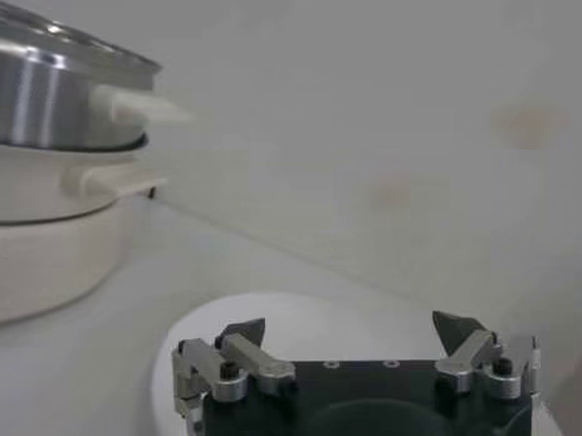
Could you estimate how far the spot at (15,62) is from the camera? Estimated at 270 mm.
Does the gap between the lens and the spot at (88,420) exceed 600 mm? Nope
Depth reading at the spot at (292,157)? Around 650 mm.
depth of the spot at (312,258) 679 mm from the camera.
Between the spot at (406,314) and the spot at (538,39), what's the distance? Around 431 mm, point to point.
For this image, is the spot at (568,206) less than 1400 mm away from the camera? Yep
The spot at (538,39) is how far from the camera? Depth: 543 mm.
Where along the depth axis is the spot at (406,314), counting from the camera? That's 608 mm.
